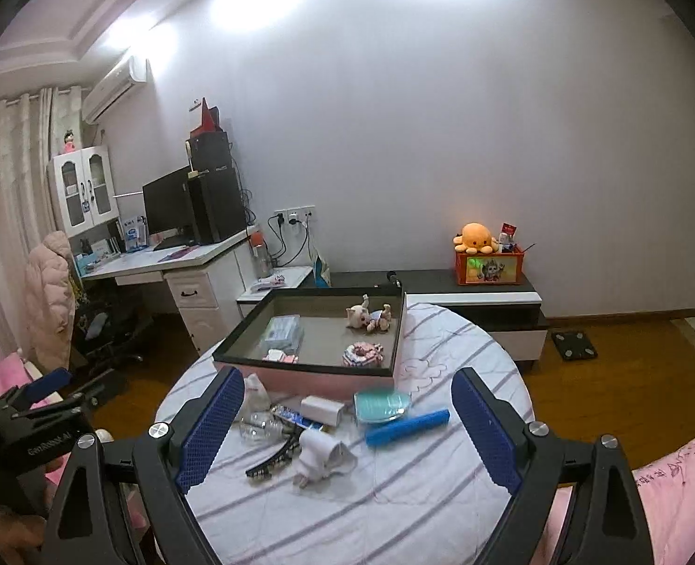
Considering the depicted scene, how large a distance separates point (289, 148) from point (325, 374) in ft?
4.517

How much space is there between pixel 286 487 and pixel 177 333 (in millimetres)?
2233

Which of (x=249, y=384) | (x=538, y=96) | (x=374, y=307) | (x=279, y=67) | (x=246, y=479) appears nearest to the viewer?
(x=246, y=479)

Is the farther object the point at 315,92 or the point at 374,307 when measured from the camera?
the point at 315,92

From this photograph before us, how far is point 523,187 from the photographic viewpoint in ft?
3.982

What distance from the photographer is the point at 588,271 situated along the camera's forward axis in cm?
126.3

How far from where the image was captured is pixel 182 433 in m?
0.065

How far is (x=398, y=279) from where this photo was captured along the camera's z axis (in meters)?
1.430

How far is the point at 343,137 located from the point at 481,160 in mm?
701

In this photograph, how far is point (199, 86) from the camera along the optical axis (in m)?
1.339

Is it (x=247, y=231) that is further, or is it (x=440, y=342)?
(x=247, y=231)

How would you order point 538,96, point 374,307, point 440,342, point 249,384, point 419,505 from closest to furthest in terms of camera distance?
point 419,505 < point 249,384 < point 440,342 < point 374,307 < point 538,96

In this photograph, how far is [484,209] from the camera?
1.318m

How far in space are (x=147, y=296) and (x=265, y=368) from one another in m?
2.544

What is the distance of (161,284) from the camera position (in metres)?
2.104

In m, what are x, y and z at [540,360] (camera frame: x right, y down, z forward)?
(1.020, 0.400, 1.236)

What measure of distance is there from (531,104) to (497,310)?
106.1 centimetres

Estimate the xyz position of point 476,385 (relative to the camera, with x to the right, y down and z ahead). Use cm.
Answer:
(4.6, 3.6, 9.1)

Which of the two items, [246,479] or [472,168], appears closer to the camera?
[246,479]

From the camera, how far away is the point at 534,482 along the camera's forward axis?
0.151 ft

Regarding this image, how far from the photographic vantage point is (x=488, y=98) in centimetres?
107.6

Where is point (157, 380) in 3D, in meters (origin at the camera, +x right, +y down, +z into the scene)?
(-1.231, 0.625, 1.493)

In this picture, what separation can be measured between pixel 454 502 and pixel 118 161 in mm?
2824
